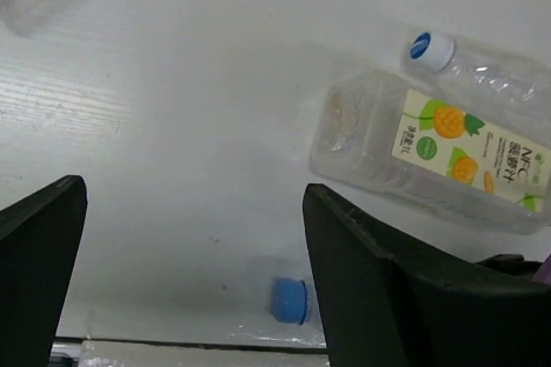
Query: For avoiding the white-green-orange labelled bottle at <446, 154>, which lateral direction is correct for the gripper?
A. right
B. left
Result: B
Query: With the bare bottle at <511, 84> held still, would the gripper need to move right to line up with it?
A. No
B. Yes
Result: B
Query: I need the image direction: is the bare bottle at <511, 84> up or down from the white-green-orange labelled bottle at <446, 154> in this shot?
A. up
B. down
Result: A
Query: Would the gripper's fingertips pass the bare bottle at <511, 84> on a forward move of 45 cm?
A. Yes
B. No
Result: A
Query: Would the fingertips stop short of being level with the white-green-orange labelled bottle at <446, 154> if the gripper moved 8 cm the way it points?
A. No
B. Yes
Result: B
